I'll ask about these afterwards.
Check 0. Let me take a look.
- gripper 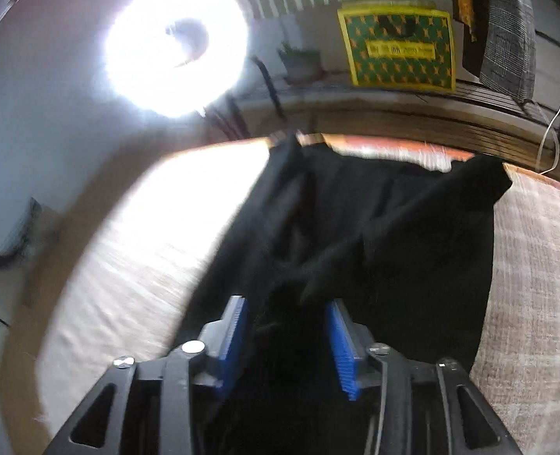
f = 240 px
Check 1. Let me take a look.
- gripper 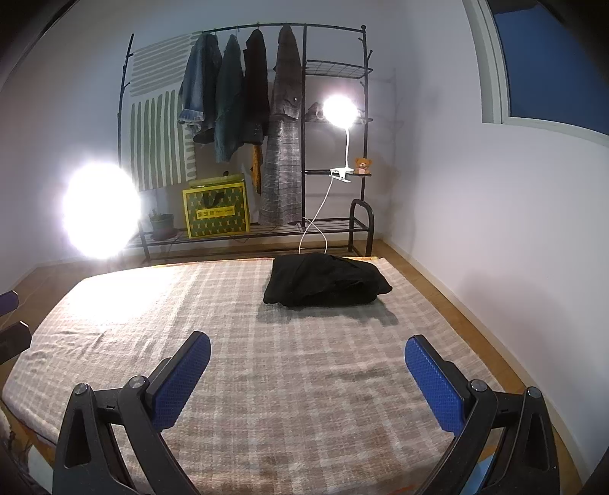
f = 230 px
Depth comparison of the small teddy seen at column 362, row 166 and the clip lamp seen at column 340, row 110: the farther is the small teddy.
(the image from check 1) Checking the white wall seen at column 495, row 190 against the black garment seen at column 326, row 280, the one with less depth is the black garment.
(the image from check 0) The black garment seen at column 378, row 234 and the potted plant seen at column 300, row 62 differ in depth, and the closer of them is the black garment.
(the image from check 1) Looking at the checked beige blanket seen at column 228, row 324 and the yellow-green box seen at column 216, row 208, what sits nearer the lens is the checked beige blanket.
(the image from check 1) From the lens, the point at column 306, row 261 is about 24 in away.
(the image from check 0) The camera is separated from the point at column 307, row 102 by 44 in.
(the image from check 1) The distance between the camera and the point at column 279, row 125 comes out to 36 in.
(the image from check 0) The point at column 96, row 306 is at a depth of 11 in.
